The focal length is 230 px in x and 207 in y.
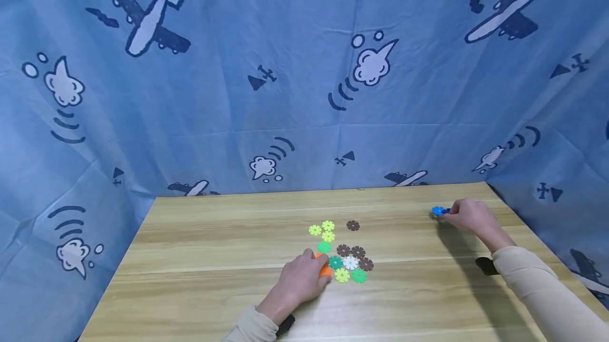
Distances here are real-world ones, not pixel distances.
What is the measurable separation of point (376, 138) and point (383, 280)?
0.362m

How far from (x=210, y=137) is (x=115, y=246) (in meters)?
0.376

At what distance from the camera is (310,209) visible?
64.0 centimetres

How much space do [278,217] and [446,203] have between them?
467mm

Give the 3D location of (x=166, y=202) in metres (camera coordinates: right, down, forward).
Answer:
(-0.384, 0.105, 0.674)

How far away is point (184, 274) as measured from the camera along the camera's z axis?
0.506m

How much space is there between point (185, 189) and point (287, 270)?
1.368 ft

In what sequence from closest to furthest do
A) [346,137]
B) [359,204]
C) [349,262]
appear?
[349,262] < [346,137] < [359,204]

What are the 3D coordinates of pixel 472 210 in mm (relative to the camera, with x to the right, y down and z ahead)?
(368, 91, 473)

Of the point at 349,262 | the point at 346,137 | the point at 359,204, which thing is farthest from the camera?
the point at 359,204

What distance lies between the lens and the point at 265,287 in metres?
0.483

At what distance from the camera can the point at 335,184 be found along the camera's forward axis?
0.673 meters

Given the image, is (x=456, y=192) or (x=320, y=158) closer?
(x=320, y=158)

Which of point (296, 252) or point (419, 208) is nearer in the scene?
point (296, 252)

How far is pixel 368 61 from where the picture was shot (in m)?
0.444

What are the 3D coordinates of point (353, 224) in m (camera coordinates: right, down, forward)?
(0.151, 0.156, 0.593)

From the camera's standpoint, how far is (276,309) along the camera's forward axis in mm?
358

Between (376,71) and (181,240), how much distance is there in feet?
2.052

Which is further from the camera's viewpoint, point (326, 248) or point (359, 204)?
point (359, 204)

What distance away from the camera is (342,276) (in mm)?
494

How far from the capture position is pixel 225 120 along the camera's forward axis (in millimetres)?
529

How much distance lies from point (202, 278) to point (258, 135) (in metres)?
0.382

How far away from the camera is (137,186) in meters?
0.662
